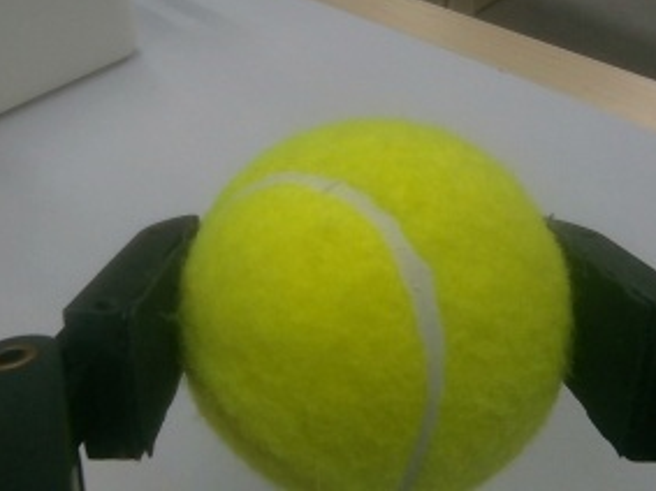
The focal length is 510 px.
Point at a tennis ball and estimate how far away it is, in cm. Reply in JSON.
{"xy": [376, 316], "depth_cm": 6.6}
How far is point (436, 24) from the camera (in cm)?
43.2
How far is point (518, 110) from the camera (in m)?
0.306
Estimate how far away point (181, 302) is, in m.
0.080
